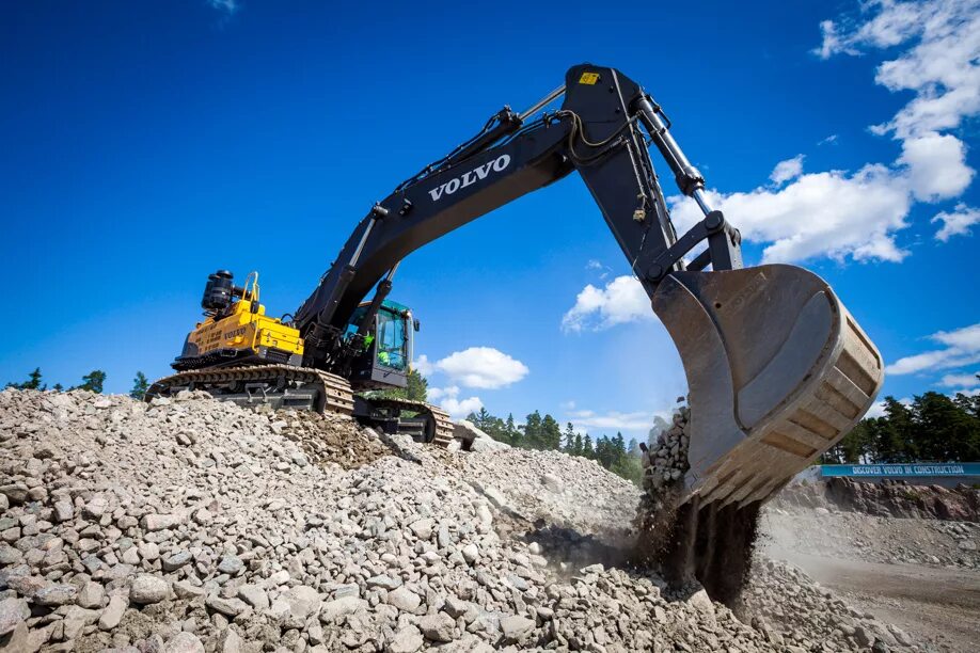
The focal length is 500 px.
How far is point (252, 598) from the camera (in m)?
3.307
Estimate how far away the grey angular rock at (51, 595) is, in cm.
303.9
